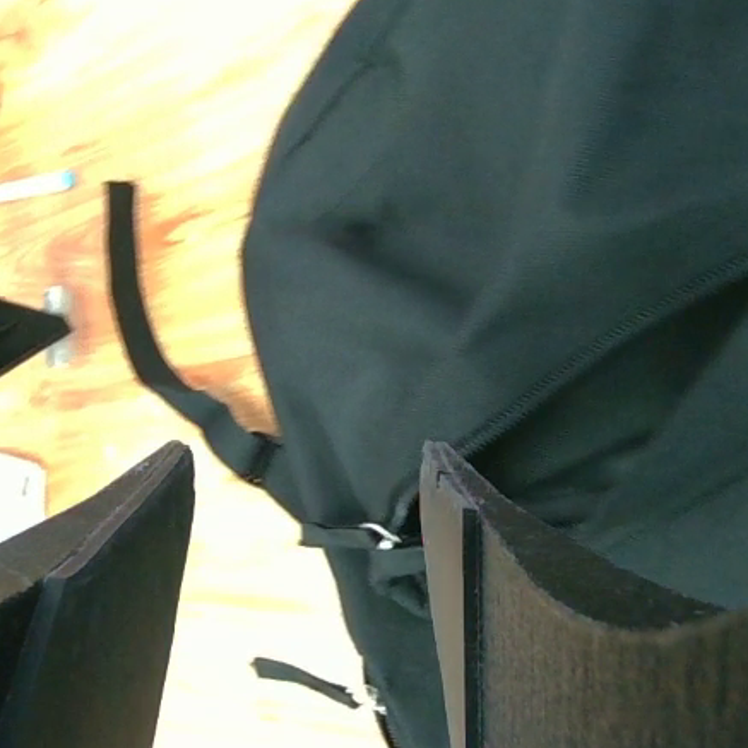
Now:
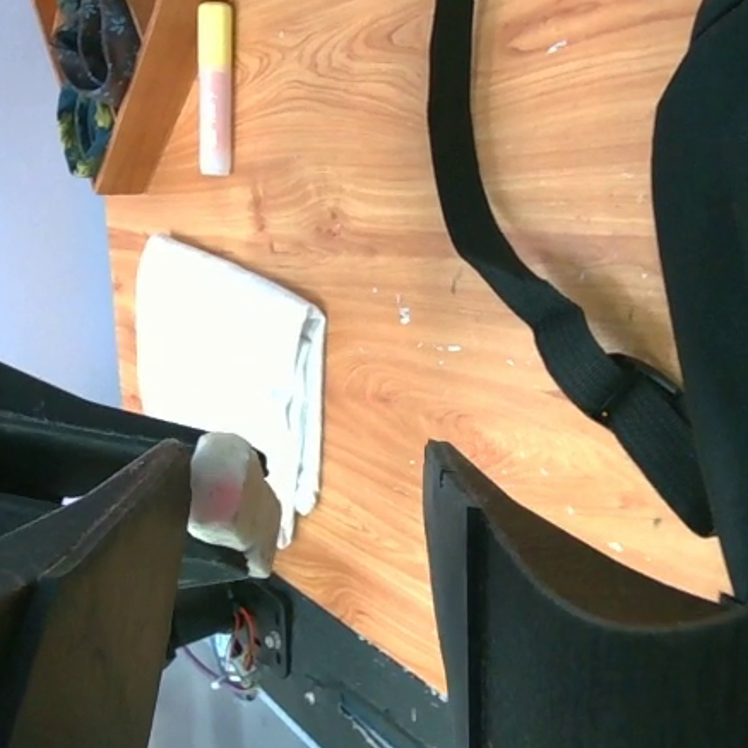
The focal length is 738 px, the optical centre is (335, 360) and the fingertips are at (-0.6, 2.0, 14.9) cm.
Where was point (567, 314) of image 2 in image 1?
[219, 410]
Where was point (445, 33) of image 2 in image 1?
[117, 236]
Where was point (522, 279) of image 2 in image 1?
[186, 393]
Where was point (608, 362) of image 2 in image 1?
[249, 436]
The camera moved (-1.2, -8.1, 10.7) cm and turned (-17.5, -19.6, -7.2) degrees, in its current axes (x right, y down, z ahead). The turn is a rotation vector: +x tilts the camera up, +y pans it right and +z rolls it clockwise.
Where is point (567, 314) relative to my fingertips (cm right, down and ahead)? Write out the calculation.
Same point in image 1: (219, 410)
Lens distortion: small
Corrected for the turn = (219, 410) rotated by (17.5, 19.6, 7.2) degrees = (485, 180)
Parallax in y = 180 − 314 = -134 px
Pixels from centre = 180 − 360 = -180 px
Depth = (focal length × move down − pixels from centre × move ahead) / parallax = (738 × (-8.1) − (-180) × 10.7) / (-134) = (-5977.8 − (-1926)) / (-134) = -4051.8 / (-134) = 30.2 cm
Right of the camera = (x − centre x) × depth / focal length = (567 − 335) × 30.2 / 738 = 9.5 cm
Down from the camera = (y − centre y) × depth / focal length = (314 − 360) × 30.2 / 738 = -1.9 cm
From the fingertips = (right, down, depth) − fingertips = (9.5, -1.9, 30.2) − (-0.6, 2.0, 14.9) = (10.1, -3.9, 15.3) cm
Would the fingertips close on that exact spot? no
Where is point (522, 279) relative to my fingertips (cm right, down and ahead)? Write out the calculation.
Same point in image 1: (186, 393)
Lens distortion: small
Corrected for the turn = (186, 393) rotated by (17.5, 19.6, 7.2) degrees = (453, 159)
Parallax in y = 159 − 279 = -120 px
Pixels from centre = 159 − 360 = -201 px
Depth = (focal length × move down − pixels from centre × move ahead) / parallax = (738 × (-8.1) − (-201) × 10.7) / (-120) = (-5977.8 − (-2150.7)) / (-120) = -3827.1 / (-120) = 31.9 cm
Right of the camera = (x − centre x) × depth / focal length = (522 − 335) × 31.9 / 738 = 8.1 cm
Down from the camera = (y − centre y) × depth / focal length = (279 − 360) × 31.9 / 738 = -3.5 cm
From the fingertips = (right, down, depth) − fingertips = (8.1, -3.5, 31.9) − (-0.6, 2.0, 14.9) = (8.7, -5.5, 17.0) cm
Would the fingertips close on that exact spot? no
